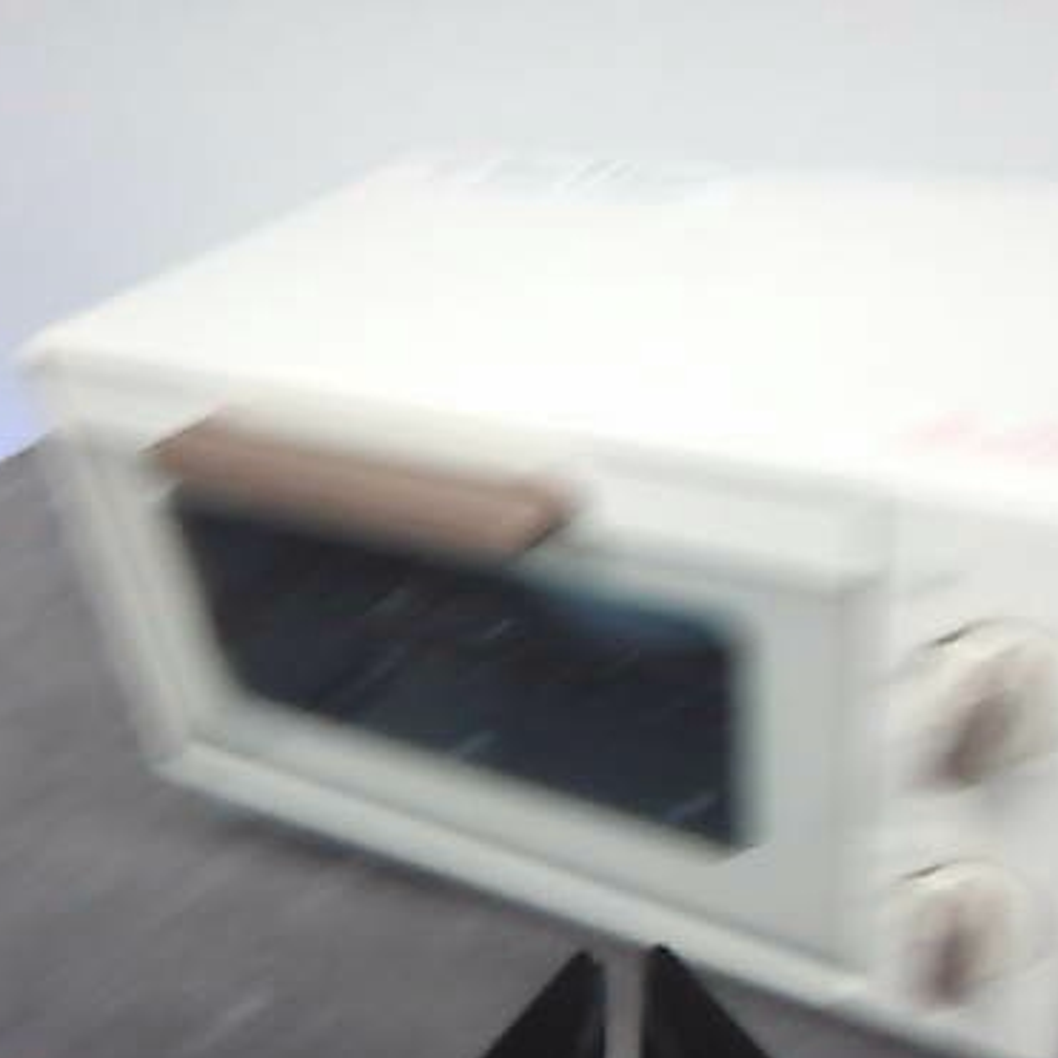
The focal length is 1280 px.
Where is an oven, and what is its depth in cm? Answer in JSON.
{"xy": [825, 315], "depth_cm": 36.6}
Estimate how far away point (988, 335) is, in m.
0.342
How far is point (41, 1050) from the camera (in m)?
0.446
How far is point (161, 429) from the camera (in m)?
0.409
